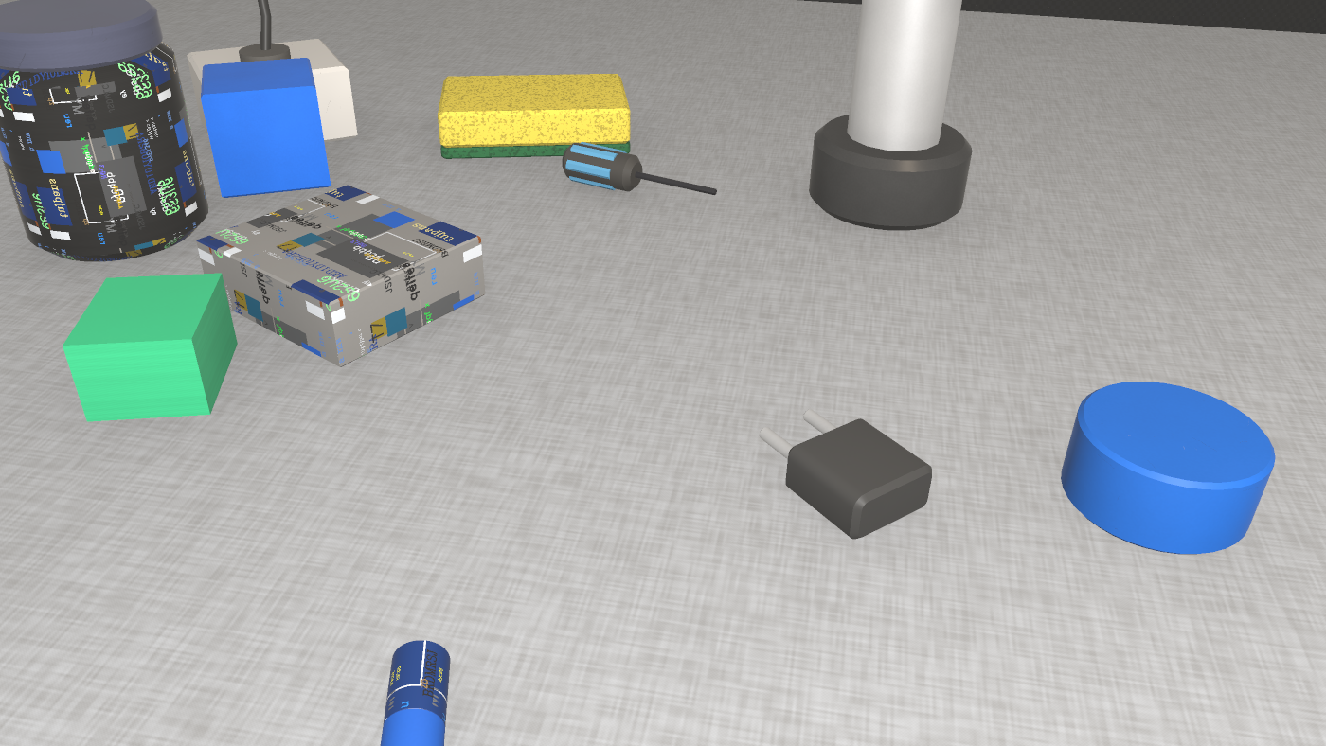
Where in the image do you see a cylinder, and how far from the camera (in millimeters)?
(1166, 467), 311 millimeters

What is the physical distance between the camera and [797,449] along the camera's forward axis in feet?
1.090

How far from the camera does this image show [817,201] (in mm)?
524

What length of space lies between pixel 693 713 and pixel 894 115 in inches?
12.57

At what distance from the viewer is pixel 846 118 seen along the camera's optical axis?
1.767 feet

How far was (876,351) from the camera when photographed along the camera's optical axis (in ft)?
1.362

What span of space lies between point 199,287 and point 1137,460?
317 mm

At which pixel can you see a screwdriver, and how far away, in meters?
[613,168], 0.532 meters

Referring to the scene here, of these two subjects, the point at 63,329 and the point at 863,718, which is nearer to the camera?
the point at 863,718

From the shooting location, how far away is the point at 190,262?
46.8 centimetres

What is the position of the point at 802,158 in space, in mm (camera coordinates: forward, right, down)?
(587, 76, -117)

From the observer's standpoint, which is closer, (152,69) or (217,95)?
(152,69)

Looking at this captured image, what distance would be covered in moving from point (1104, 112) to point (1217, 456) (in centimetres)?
41.0

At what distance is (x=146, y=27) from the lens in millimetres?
440

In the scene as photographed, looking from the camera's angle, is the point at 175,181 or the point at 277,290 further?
the point at 175,181

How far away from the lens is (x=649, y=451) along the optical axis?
1.174 ft

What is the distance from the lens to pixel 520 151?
578mm

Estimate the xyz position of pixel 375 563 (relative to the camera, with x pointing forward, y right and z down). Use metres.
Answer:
(0.309, -0.083, 0.055)

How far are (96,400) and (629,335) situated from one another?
7.44 inches
